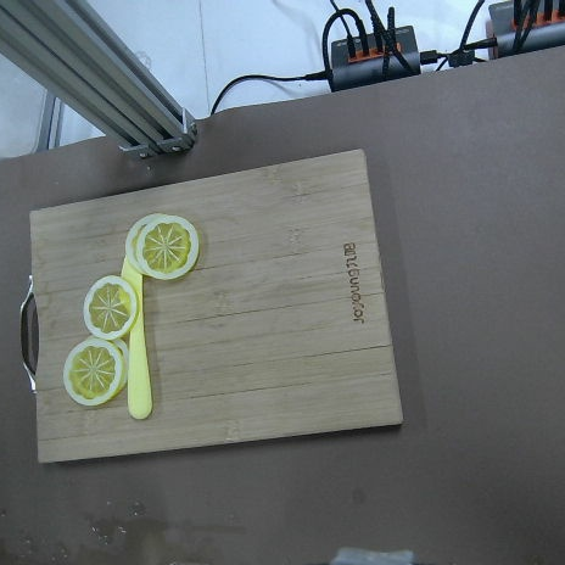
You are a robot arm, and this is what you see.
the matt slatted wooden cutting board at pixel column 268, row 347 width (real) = 13 inches
